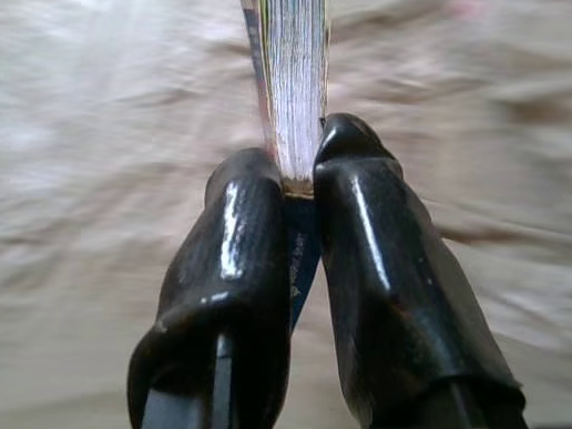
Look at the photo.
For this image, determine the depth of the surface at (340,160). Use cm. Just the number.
7.7
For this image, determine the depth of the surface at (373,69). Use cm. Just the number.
52.8
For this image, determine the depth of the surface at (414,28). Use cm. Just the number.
54.9
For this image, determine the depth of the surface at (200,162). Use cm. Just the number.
50.2
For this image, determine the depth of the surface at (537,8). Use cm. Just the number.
38.8
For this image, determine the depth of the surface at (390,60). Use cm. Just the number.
53.0
